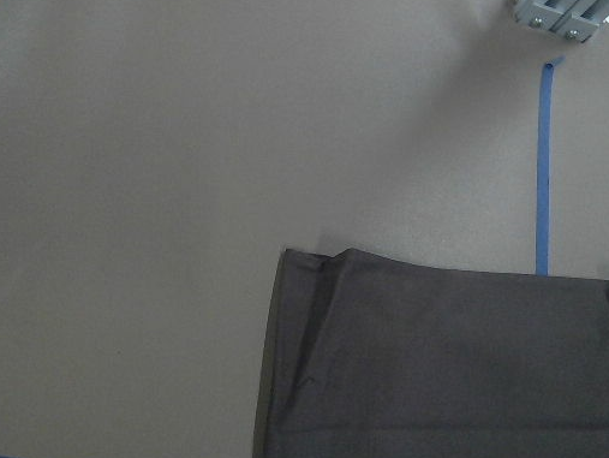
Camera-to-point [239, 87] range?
around 380 millimeters
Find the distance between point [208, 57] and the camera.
around 382 millimeters
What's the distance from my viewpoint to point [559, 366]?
around 367 millimeters
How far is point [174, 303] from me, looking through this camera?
around 325 millimeters
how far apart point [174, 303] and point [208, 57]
around 169 millimeters
